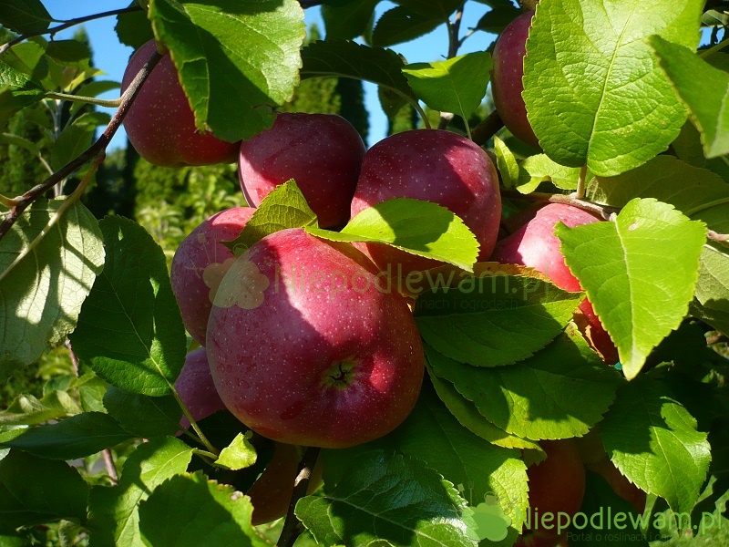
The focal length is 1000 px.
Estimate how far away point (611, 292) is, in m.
0.325
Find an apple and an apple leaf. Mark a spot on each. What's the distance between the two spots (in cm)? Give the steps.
Apple: pixel (312, 343), depth ≈ 36.1 cm
Apple leaf: pixel (539, 389), depth ≈ 38.0 cm
Gap in the image plane ≈ 8.8 cm
Depth gap = 38.0 - 36.1 = 1.9 cm
Distance = sqrt(gap in the image plane^2 + depth gap^2) = sqrt(8.8^2 + 1.9^2) = 9.0 cm
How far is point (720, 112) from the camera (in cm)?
28.2
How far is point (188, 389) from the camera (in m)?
0.464
